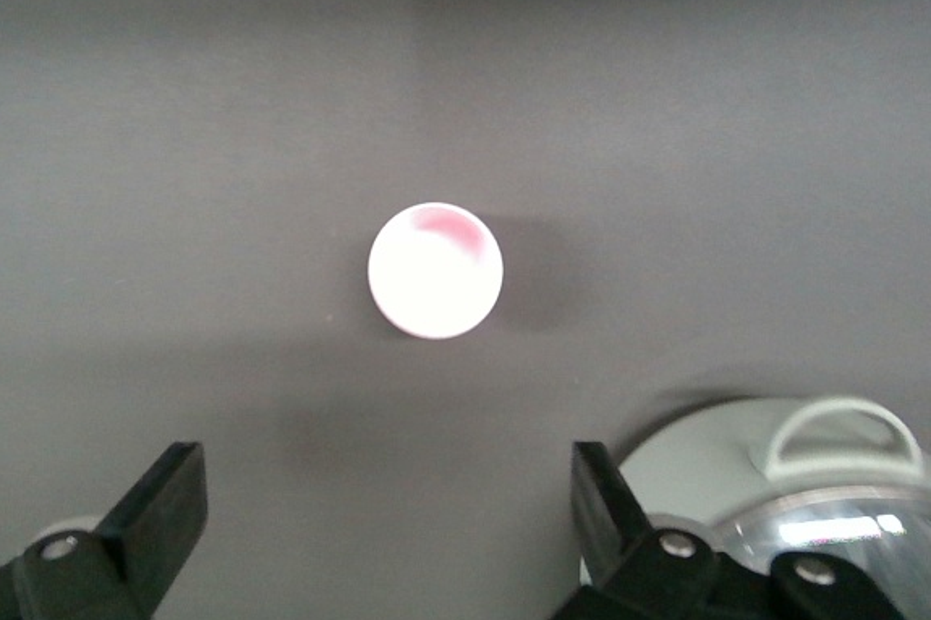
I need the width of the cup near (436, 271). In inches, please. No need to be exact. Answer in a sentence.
From the image, the width of the cup near (436, 271) is estimated at 3 in.
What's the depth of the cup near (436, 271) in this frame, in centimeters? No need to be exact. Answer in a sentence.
Relative to the camera, the cup near (436, 271) sits at a depth of 41 cm.
